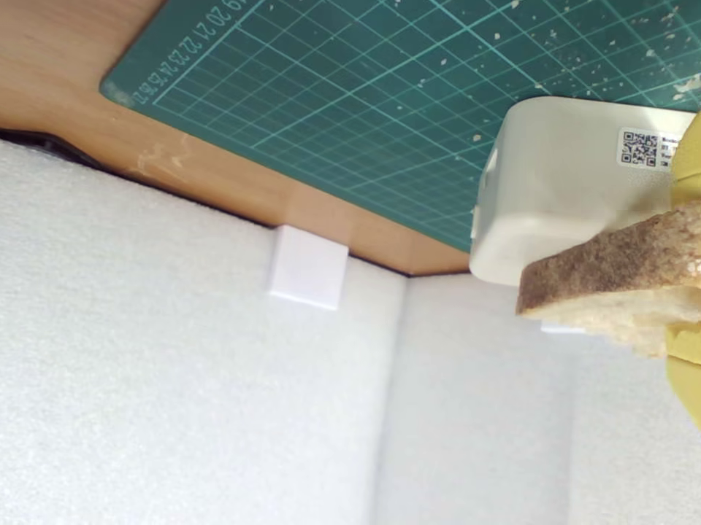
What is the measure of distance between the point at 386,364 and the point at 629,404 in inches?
10.07

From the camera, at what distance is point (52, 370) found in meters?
0.399

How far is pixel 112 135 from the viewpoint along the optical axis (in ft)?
1.251

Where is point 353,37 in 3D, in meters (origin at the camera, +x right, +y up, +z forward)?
(0.001, 0.092, 0.224)

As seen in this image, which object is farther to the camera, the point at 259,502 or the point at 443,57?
the point at 259,502

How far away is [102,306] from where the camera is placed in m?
0.423

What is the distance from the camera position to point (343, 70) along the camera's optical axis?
0.247 metres

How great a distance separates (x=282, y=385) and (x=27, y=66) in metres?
0.315

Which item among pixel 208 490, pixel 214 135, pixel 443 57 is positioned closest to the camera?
pixel 443 57

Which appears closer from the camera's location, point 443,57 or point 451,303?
point 443,57

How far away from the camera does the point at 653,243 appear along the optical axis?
182 mm

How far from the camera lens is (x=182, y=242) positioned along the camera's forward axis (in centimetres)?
46.4

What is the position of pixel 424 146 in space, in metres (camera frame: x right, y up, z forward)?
(0.041, 0.065, 0.302)

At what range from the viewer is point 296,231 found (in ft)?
1.695

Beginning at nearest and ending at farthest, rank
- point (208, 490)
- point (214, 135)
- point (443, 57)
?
point (443, 57)
point (214, 135)
point (208, 490)

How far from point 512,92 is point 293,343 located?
338mm

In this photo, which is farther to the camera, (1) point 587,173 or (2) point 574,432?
(2) point 574,432

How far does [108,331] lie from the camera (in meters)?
0.424

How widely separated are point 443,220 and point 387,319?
198mm

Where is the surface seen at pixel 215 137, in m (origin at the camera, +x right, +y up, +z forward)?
(-0.085, 0.078, 0.347)

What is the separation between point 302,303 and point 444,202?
0.663 ft

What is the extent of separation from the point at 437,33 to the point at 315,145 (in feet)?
0.431

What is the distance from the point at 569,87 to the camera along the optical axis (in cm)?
22.7
